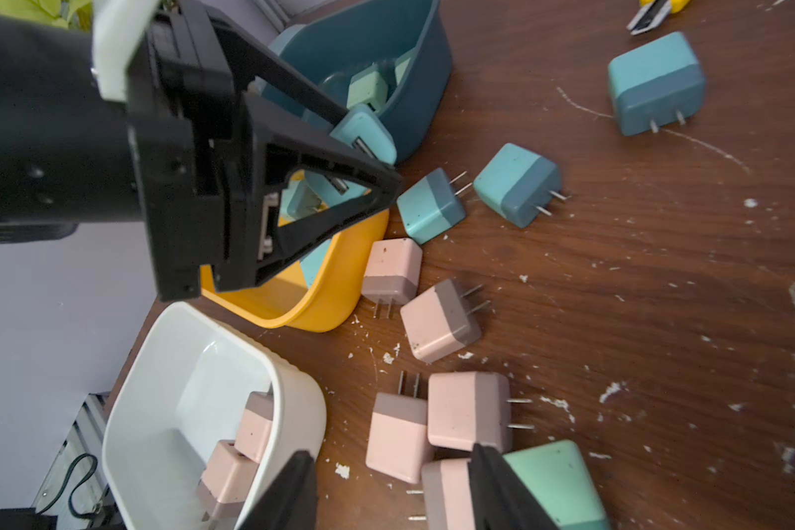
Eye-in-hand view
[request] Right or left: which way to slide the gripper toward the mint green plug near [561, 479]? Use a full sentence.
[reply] To grasp the mint green plug near [561, 479], the jaws have to slide right.
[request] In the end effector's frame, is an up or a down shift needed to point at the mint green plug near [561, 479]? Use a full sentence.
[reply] In the gripper's own frame, the vertical direction toward the mint green plug near [561, 479] is down.
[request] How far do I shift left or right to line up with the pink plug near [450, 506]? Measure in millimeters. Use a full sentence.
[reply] The arm's lateral step to align the jaws with the pink plug near [450, 506] is 37 millimeters right.
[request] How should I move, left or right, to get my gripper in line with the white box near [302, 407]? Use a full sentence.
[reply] With the gripper as reference, the white box near [302, 407] sits to the left.
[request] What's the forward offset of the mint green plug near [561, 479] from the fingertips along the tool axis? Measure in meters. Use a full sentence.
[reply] The mint green plug near [561, 479] lies ahead of the gripper tips, along the gripper axis, by 0.045 meters.
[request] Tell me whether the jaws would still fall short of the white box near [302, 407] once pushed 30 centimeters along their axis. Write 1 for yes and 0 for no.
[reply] 0
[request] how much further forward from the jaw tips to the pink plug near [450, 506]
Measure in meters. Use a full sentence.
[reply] The approach depth from the fingertips to the pink plug near [450, 506] is about 0.052 meters.
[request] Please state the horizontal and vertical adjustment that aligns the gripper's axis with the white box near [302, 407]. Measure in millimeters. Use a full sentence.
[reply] Aligning the claw with the white box near [302, 407] in the tool frame takes 61 millimeters left and 106 millimeters down.
